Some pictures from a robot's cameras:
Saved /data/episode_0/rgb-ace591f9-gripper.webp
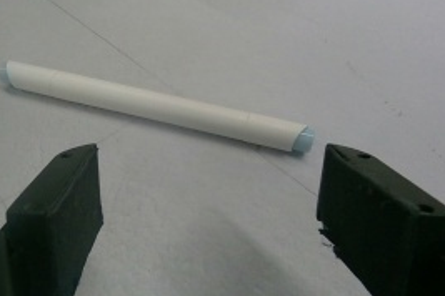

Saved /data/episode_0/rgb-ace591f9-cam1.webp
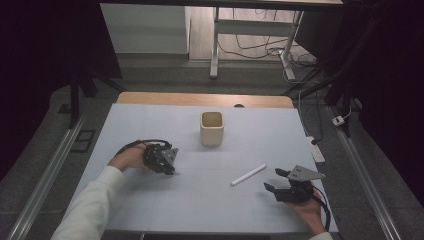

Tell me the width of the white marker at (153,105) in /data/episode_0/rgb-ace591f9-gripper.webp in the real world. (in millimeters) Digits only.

12

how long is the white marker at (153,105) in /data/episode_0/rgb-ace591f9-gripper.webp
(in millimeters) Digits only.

146

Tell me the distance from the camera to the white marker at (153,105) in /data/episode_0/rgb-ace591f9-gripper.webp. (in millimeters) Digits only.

161

